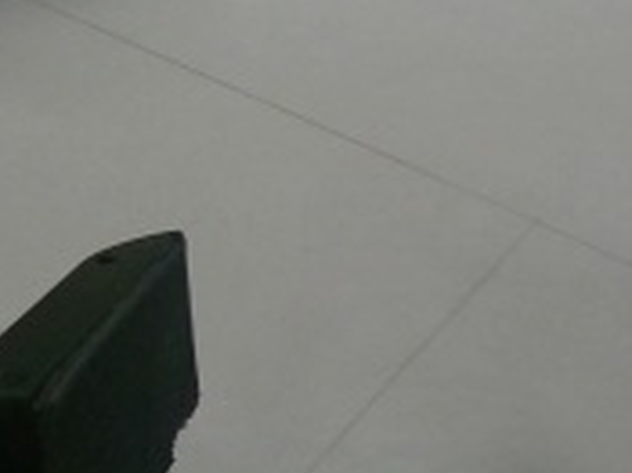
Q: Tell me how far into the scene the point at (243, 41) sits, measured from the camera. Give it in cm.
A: 25.3 cm
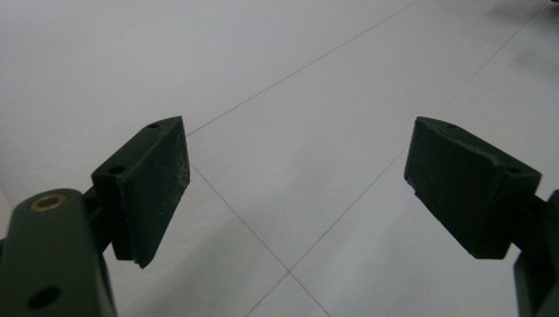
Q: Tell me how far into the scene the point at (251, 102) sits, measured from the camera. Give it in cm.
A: 18.2 cm
